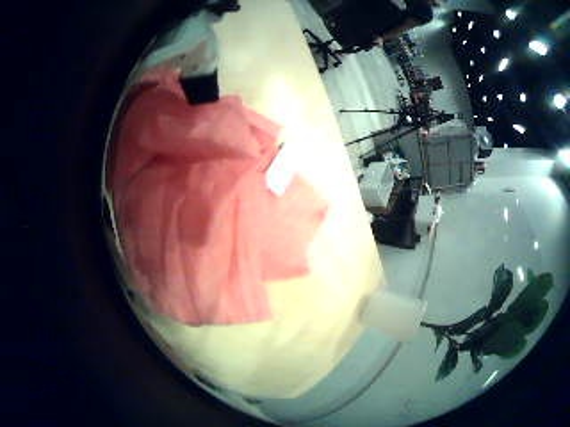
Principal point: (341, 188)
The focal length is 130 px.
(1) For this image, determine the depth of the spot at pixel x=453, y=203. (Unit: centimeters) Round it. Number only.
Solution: 140
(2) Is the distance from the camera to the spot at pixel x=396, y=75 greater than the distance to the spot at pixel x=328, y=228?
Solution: yes
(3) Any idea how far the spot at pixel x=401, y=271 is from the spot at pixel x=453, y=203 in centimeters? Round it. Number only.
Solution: 112
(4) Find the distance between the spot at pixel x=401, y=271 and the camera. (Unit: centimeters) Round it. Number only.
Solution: 101
